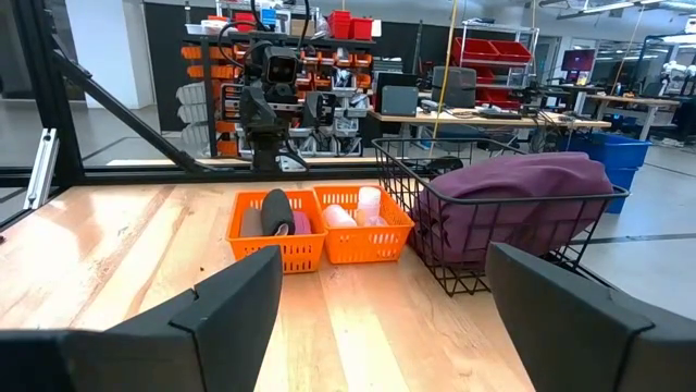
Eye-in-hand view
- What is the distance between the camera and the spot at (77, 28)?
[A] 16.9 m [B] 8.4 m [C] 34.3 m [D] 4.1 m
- [D] 4.1 m
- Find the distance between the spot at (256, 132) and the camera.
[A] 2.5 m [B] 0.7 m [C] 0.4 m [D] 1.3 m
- [B] 0.7 m
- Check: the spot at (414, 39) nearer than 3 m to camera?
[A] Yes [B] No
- [B] No
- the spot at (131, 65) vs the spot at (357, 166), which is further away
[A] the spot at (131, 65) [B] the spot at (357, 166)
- [A] the spot at (131, 65)
